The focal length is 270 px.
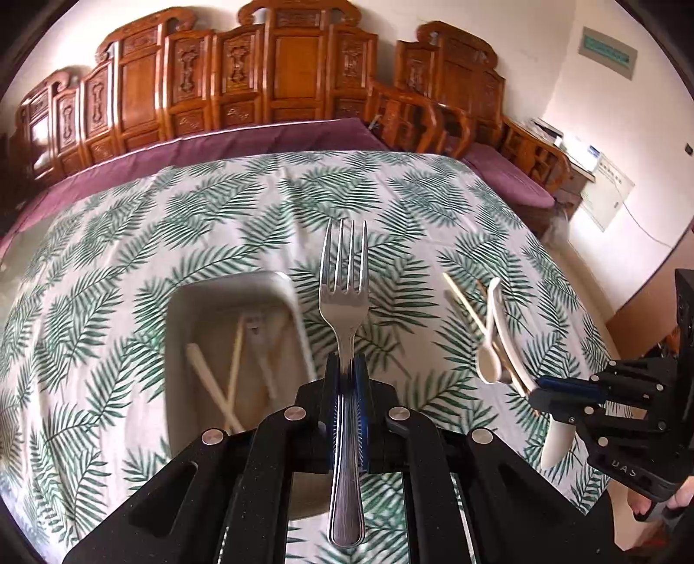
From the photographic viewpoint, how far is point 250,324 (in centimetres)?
25.9

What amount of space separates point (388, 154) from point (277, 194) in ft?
1.005

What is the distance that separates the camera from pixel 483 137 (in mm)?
1188

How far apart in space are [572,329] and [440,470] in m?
0.446

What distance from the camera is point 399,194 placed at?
459 millimetres

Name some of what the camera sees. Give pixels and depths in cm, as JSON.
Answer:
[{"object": "steel fork", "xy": [344, 307], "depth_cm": 14.3}, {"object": "grey tray", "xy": [182, 304], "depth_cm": 22.0}]

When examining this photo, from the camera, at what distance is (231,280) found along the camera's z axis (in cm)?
23.7

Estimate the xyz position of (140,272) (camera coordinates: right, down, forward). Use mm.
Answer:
(-279, -31, 281)

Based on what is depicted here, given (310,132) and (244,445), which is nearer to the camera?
(244,445)

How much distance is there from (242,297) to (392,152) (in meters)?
0.505

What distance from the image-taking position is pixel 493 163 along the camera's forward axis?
95.0 centimetres

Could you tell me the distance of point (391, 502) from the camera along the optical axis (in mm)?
178

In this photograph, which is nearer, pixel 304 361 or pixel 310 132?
pixel 304 361

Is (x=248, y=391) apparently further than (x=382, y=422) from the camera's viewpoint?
Yes

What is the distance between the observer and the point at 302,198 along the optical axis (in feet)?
1.344

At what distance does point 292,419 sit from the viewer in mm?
77

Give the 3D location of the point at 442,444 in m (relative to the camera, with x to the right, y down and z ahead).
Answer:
(0.028, 0.044, 0.066)

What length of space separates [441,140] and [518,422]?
0.854 m
